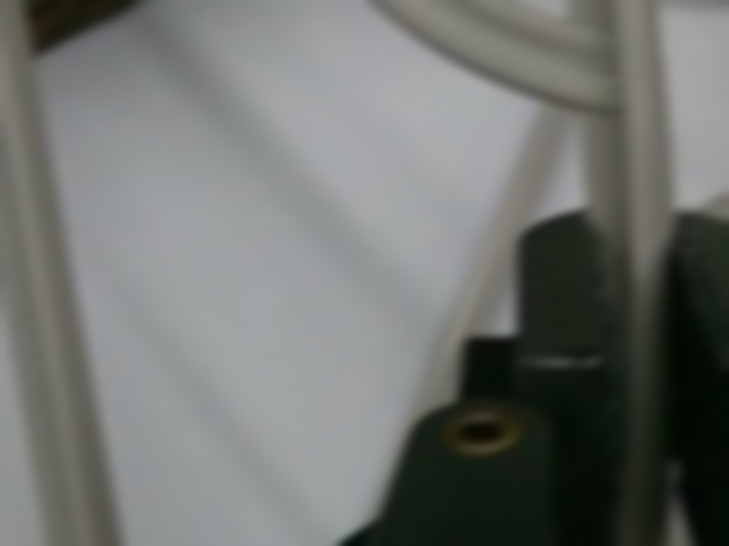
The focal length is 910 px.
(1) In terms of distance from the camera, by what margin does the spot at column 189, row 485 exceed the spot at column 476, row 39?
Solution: ~0.187 metres
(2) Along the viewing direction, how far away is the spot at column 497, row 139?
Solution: ~0.331 metres
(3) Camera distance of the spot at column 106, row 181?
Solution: ~0.331 metres
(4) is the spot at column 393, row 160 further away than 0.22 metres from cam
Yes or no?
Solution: yes
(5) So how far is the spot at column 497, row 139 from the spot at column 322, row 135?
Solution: ~0.063 metres
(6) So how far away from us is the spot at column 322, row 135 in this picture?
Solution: ~0.335 metres
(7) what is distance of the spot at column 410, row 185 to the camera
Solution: ~0.323 metres
